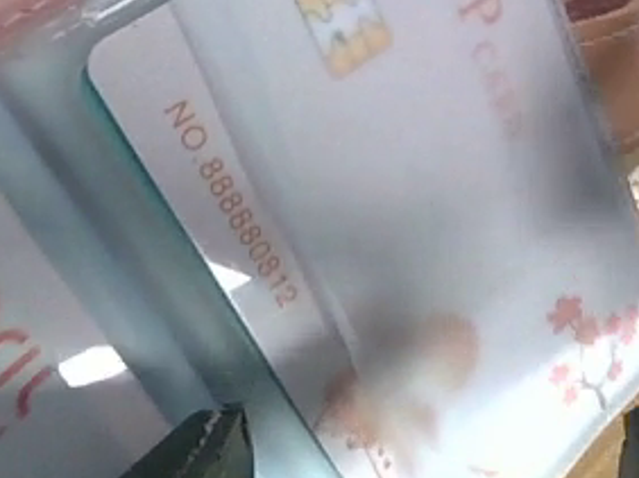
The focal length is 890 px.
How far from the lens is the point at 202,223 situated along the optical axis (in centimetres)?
9.6

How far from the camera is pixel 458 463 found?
0.123 metres

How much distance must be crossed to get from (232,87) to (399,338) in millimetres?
39

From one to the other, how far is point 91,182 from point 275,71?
22 mm

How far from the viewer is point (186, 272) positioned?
97 millimetres

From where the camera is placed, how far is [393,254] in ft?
0.357

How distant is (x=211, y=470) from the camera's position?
8.5cm

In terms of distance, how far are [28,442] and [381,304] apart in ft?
0.138

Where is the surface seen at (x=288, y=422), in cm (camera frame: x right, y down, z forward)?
(-0.3, 2.1, 10.8)

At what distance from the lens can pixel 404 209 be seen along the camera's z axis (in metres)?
0.108

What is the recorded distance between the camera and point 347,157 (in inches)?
4.03

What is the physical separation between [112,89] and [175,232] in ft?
0.054

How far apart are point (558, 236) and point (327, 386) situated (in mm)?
39

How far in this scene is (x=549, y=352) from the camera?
12.7cm

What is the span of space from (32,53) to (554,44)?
0.211 ft

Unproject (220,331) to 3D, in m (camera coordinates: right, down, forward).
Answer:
(-0.010, 0.010, 0.101)

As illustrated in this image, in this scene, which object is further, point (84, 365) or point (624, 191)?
point (624, 191)

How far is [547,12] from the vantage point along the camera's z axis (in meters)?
0.111

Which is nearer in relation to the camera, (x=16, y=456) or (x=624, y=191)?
(x=16, y=456)

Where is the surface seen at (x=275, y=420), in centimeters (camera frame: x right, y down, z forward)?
(-0.5, 2.1, 10.7)
